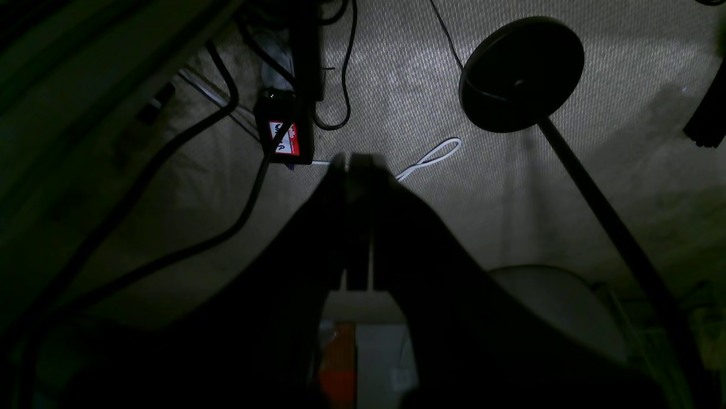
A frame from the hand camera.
Q1. The spot at [312, 183] is less than 1 m from camera, true? Reply YES or NO.
A1. YES.

Q2. what depth is the spot at [613, 168] at
In m, please. A rough figure will do.
A2. 0.79 m.

Q3. depth from camera for the spot at [144, 207]
In m, please. A rough figure will do.
A3. 0.90 m.

Q4. How far away from the viewer does the spot at [585, 165] sit, in m? A rough figure will do.
A4. 0.78 m.

